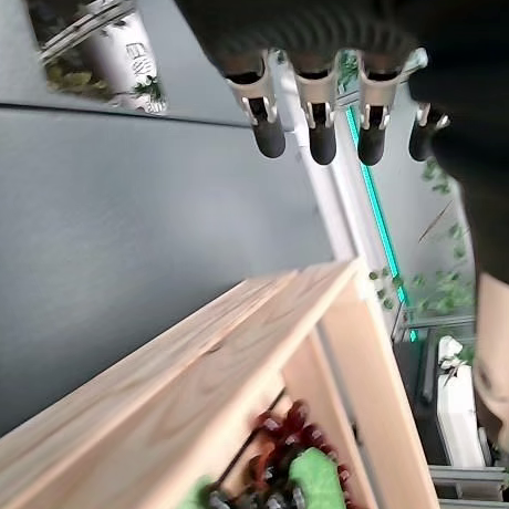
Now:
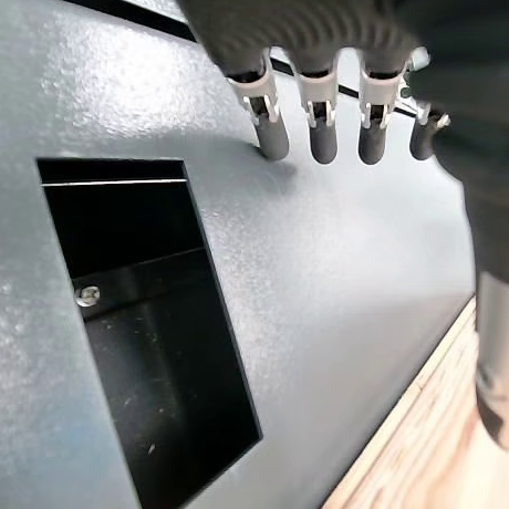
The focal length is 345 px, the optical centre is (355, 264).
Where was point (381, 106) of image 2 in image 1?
on the gripper
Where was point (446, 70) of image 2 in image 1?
on the gripper
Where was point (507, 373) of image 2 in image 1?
on the gripper
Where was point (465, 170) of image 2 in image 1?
on the gripper
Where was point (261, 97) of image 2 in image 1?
on the gripper
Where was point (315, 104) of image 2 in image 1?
on the gripper
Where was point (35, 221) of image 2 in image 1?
out of view
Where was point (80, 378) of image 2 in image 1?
out of view
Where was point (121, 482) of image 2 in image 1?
out of view
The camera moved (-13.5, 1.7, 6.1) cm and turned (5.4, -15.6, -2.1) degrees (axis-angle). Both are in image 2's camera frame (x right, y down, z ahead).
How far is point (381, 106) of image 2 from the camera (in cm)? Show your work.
Same point in image 1: it moves with the camera, so can't triangulate
Estimated depth ≈ 13.4 cm
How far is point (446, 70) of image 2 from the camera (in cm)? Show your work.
Same point in image 1: it moves with the camera, so can't triangulate
Estimated depth ≈ 5.4 cm
